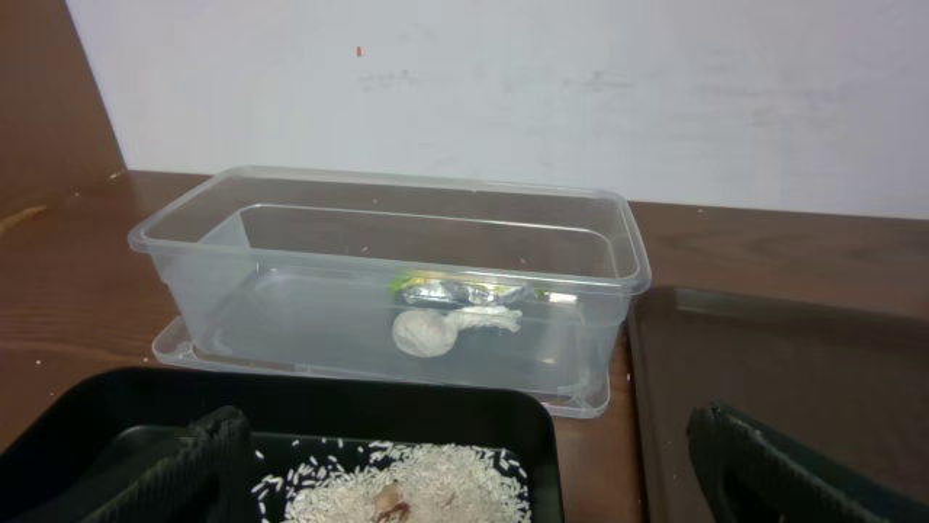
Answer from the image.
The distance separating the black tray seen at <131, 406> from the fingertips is 0.28 m.
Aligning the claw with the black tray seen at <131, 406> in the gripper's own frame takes 0.21 m to the left and 0.13 m down.
